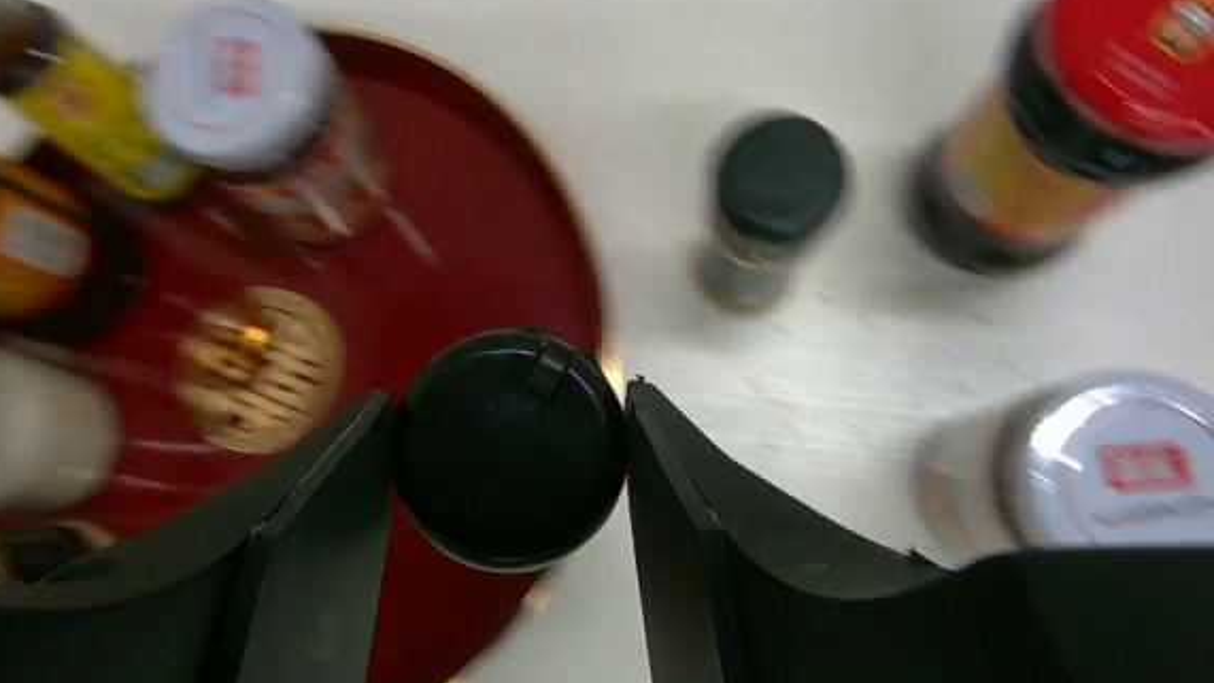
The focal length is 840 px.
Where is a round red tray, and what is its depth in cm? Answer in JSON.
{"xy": [479, 250], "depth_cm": 35.8}
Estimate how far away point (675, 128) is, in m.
0.37
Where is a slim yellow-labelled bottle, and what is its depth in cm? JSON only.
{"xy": [35, 62], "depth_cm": 28.0}
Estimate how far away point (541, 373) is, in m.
0.14
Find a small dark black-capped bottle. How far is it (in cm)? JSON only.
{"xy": [781, 169], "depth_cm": 24.6}
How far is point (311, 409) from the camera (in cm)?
34.8
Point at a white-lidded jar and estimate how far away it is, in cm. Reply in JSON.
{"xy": [243, 90], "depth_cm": 28.2}
